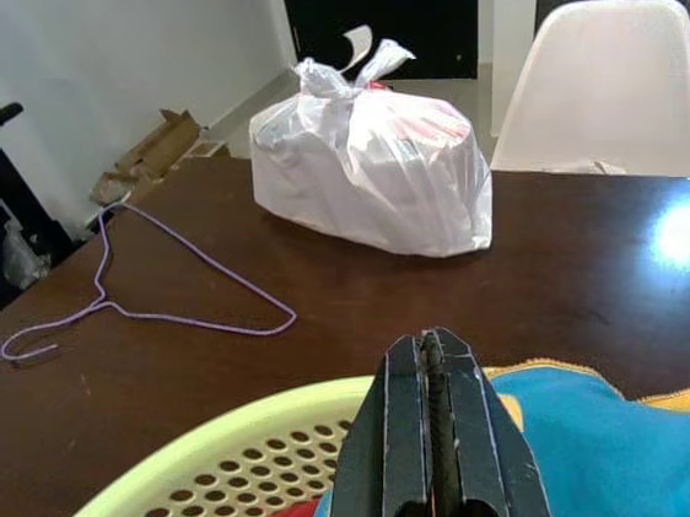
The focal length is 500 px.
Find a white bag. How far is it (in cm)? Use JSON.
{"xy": [368, 165], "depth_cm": 40.2}
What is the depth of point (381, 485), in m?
0.07
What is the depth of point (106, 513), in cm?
20.8
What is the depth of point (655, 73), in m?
0.83
